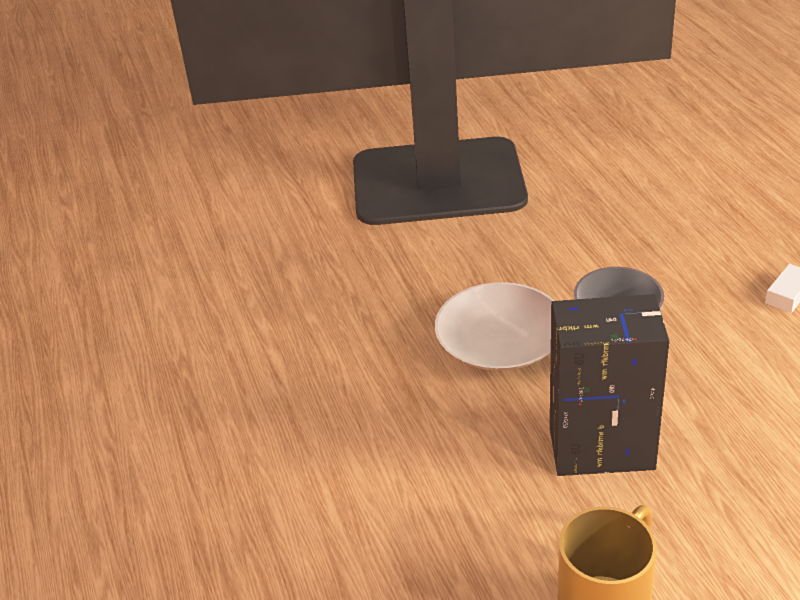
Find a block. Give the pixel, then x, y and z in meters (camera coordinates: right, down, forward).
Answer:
(785, 290), at (0.422, -0.010, 1.240)

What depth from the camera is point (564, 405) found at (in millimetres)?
1025

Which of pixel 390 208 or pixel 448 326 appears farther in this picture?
pixel 390 208

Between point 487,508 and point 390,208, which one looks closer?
point 487,508

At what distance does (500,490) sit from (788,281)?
16.80 inches

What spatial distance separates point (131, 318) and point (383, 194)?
1.181ft

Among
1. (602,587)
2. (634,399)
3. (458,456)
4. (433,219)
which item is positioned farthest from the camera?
(433,219)

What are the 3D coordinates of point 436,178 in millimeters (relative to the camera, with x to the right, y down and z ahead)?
(47, -156, 1450)

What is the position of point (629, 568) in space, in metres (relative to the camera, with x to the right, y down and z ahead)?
(0.196, 0.229, 0.966)

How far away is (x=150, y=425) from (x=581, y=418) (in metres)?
0.451

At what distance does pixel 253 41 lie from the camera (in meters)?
1.342

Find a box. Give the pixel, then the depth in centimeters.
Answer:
(607, 384), 100.9 centimeters

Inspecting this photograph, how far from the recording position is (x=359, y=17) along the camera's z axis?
4.369 ft

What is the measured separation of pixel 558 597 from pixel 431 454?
22.3 cm

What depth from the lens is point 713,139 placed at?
152.0 centimetres

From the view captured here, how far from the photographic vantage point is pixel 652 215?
55.06 inches

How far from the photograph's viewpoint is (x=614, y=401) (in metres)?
1.023

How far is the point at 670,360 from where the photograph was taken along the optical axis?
47.17 inches

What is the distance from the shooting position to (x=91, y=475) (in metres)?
1.133
